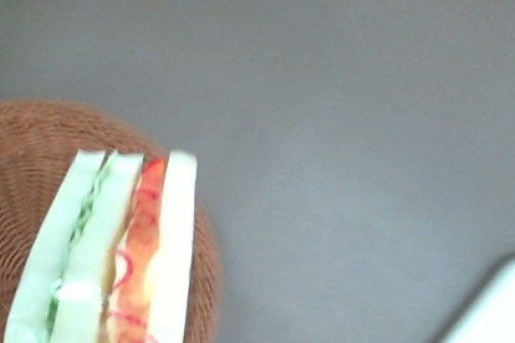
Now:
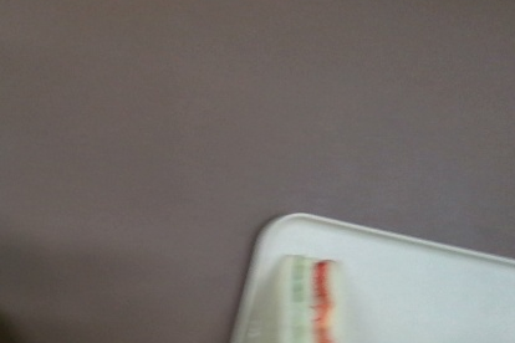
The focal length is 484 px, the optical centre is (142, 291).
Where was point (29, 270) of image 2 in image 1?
[276, 210]
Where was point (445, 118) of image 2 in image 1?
out of view
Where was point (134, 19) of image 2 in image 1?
[496, 4]
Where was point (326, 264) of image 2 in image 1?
out of view
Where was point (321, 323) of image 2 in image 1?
out of view
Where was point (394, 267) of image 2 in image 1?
out of view
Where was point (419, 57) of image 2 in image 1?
out of view
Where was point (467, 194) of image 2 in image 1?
out of view
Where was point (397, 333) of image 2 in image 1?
out of view
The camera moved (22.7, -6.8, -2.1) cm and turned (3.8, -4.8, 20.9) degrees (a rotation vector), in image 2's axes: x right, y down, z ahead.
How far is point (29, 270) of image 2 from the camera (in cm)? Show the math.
In image 1: (276, 210)
Lens distortion: small
Corrected for the turn = (276, 210) rotated by (-3.8, 4.8, -20.9) degrees = (285, 190)
Disparity in x = 285 − 29 = 256 px
Pixels from centre = 285 − 142 = 143 px
Depth = (focal length × move right − pixels from centre × move ahead) / disparity = (484 × 22.7 − 143 × (-2.1)) / 256 = (10986.8 − (-300.3)) / 256 = 11287.1 / 256 = 44.1 cm
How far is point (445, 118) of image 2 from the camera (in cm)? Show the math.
In image 1: out of view, so can't triangulate
Depth by eye ≈ 40.2 cm
